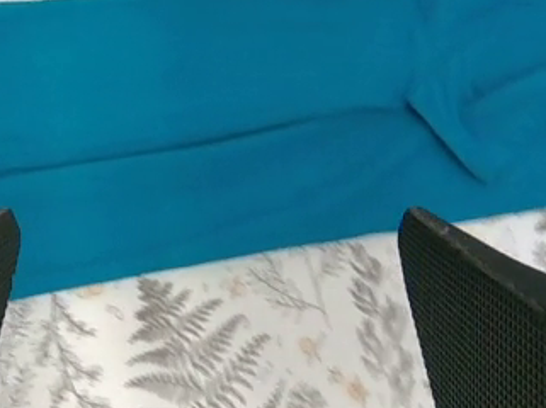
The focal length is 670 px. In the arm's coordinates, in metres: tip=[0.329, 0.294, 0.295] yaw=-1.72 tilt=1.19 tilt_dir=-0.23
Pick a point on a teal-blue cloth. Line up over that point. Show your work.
Teal-blue cloth: pixel (184, 126)
Going straight down, the gripper lands at: (125, 304)
Error right in the picture ≈ 0.033 m
Error up in the picture ≈ 0.115 m
Picture right, in the arm's axes = (cos(yaw), sin(yaw)) = (cos(-1.72), sin(-1.72)) = (-0.149, -0.989)
Picture up, in the arm's axes = (-sin(yaw), cos(yaw)) = (0.989, -0.149)
Move = error right · picture right + error up · picture up = 0.033 · (-0.149, -0.989) + 0.115 · (0.989, -0.149) = (0.109, -0.050) m
Target = tip + move = (0.329, 0.294) + (0.109, -0.050) = (0.438, 0.244) m
Length of the move = √(0.109² + (-0.050)²) = 0.120 m
Already lined up (within 0.02 m)? 0.120 ≥ 0.02, so no
